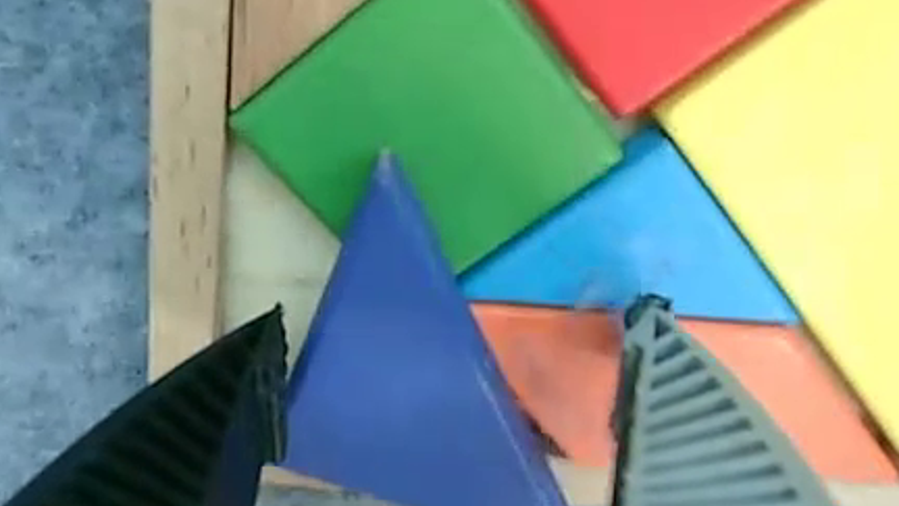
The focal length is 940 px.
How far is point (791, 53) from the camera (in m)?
0.111
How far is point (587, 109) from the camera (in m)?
0.113
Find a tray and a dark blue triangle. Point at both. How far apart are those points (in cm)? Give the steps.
Tray: at (192, 13), depth ≈ 11.0 cm
Dark blue triangle: at (404, 398), depth ≈ 11.7 cm
Difference across the image ≈ 5.3 cm
Depth difference = 11.7 − 11.0 = 0.7 cm
Total distance = √(difference across the image² + depth difference²) = √(5.3² + 0.7²) = 5.3 cm
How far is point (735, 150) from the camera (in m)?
0.115
